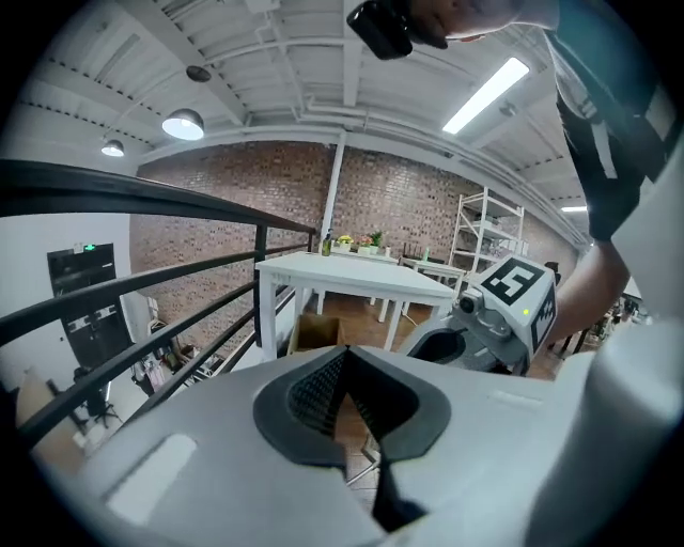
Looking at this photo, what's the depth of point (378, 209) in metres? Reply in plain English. 2.29 metres from the camera.
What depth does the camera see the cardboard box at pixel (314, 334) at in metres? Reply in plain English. Depth: 1.17 metres.
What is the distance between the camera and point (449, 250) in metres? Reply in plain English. It's roughly 2.40 metres from the lens.
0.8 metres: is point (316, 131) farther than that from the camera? Yes
